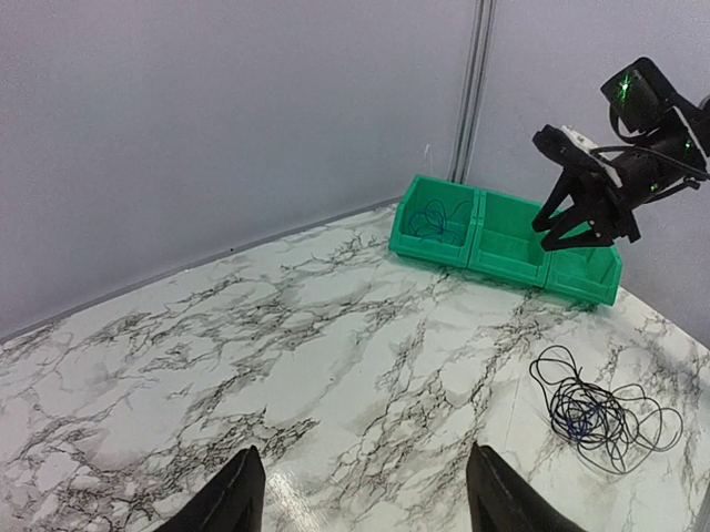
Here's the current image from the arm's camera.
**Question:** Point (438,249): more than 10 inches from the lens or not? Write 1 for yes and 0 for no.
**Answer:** 1

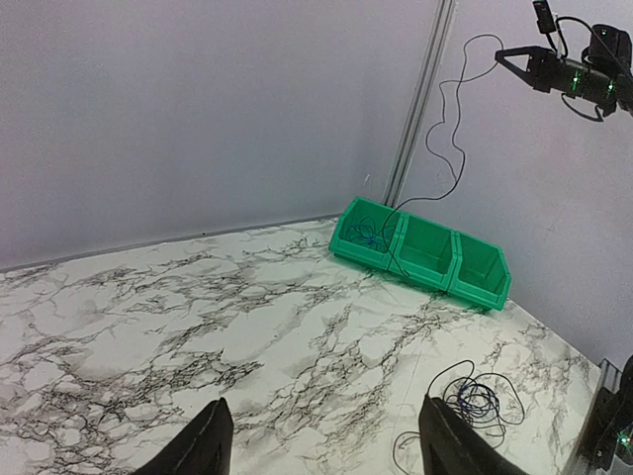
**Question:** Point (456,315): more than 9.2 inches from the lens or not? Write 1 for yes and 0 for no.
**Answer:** 1

